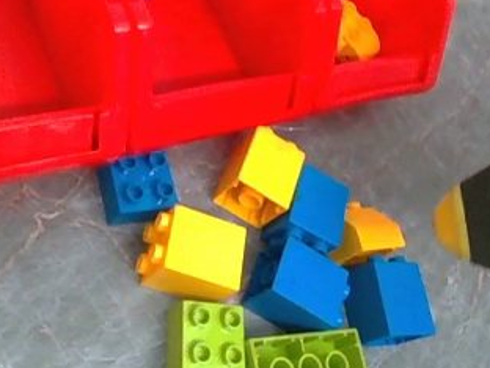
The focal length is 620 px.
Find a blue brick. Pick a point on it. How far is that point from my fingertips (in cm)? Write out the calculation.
Where the fingertips would meet: pixel (218, 331), depth ≈ 9.4 cm
Blue brick: pixel (387, 305), depth ≈ 31.8 cm
Forward = object depth - fingertip depth = 31.8 - 9.4 = 22.4 cm
Right of the fingertips ≈ 9.0 cm
Down from the fingertips ≈ 7.0 cm
Straight-line distance = sqrt(forward^2 + right^2 + down^2) = sqrt(22.4^2 + 9.0^2 + 7.0^2) = 25.1 cm
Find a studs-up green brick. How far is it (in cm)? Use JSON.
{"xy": [206, 353], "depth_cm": 27.5}
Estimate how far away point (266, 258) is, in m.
0.33
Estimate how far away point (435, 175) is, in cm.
43.3
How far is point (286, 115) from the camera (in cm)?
35.5
